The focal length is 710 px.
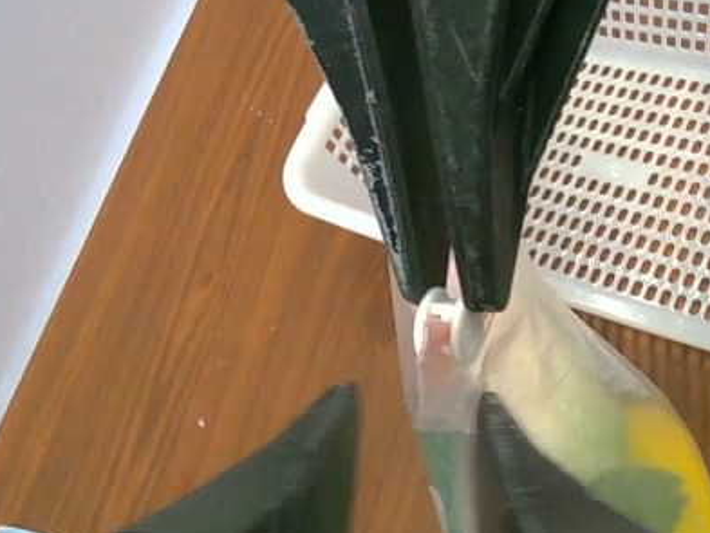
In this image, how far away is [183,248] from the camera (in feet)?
2.084

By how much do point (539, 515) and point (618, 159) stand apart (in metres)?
0.439

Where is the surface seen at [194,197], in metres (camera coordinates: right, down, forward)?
(-0.142, -0.061, 0.657)

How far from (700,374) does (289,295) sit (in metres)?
0.307

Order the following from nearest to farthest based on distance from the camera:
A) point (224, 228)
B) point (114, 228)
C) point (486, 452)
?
point (486, 452), point (224, 228), point (114, 228)

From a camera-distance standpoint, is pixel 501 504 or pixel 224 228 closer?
pixel 501 504

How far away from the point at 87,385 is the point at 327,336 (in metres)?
0.224

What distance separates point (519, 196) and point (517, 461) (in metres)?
0.056

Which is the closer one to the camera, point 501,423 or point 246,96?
point 501,423

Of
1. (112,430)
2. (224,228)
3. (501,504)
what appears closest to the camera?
(501,504)

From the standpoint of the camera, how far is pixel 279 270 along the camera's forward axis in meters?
0.578

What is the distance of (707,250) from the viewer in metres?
0.422

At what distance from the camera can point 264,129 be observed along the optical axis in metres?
0.656

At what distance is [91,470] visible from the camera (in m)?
0.575

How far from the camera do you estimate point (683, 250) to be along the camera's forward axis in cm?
43.3

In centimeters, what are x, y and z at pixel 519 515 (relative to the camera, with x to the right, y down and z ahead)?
(2.0, 3.1, 8.4)

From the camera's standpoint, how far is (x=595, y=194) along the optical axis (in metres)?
0.474

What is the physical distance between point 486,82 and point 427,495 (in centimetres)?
37.6

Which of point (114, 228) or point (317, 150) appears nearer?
point (317, 150)

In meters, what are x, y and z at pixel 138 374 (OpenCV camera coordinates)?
(-0.174, 0.088, 0.595)

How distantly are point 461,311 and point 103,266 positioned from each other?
0.588 meters

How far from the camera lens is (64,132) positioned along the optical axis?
68.7 centimetres

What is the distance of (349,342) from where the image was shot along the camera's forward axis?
51.9 centimetres
